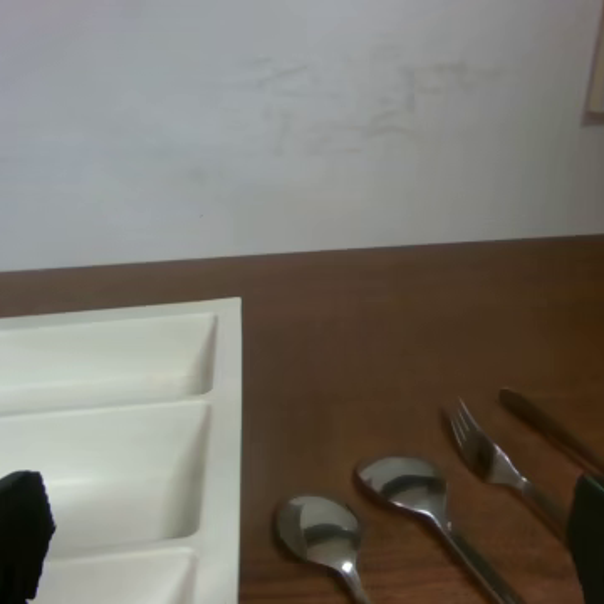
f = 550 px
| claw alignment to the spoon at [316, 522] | 1 cm to the right, 16 cm down. |
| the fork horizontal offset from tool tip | 11 cm to the right. |
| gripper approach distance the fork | 19 cm. |
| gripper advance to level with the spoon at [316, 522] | 15 cm. |
